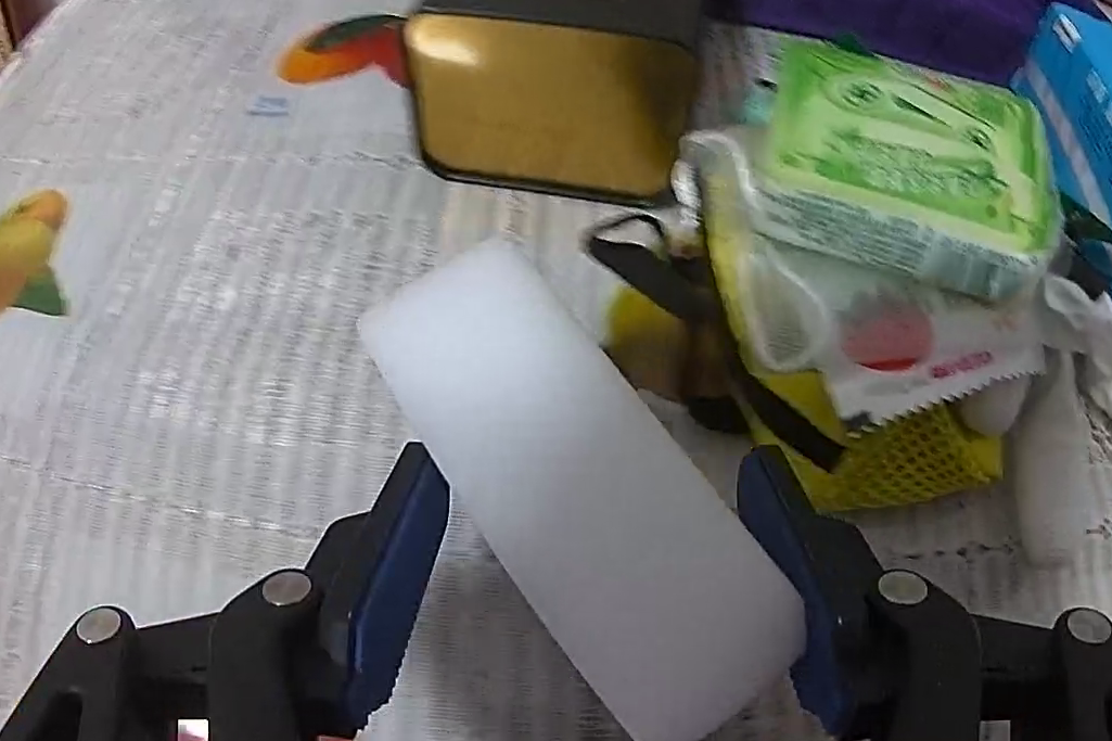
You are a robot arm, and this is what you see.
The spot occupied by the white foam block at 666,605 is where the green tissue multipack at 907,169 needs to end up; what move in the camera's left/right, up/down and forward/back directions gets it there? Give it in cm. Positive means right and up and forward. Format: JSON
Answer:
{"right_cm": -5.9, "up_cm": -6.7, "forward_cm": -5.4}
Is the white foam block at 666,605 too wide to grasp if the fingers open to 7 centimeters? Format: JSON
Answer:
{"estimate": false}
